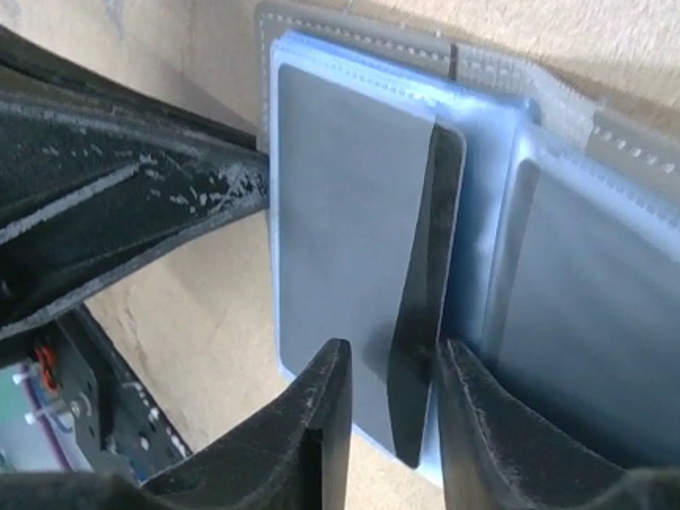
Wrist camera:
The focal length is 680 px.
Check the photo: how much farther is the point at 206,435 than the point at 478,124?
Options: 18.2 cm | 9.3 cm | 4.8 cm
18.2 cm

How far is the point at 7,2 from me, looking through this camera?
Options: 32.8 cm | 65.5 cm
32.8 cm

What distance is the point at 445,96 from the camera at?
Options: 8.7 cm | 12.2 cm
12.2 cm

Estimate depth: the point at 525,367.
Options: 113.7 cm | 25.9 cm | 12.3 cm | 54.2 cm
12.3 cm

Compare the depth of the point at 391,350 and the point at 486,124; which is closer to the camera?
Options: the point at 486,124 | the point at 391,350
the point at 486,124

Measure the point at 525,367 to the point at 206,435, straight line.
Options: 73.7 cm | 20.8 cm | 31.7 cm | 48.3 cm
20.8 cm

So how far is the point at 7,2 from the point at 478,124?
Options: 28.8 cm | 60.1 cm
28.8 cm

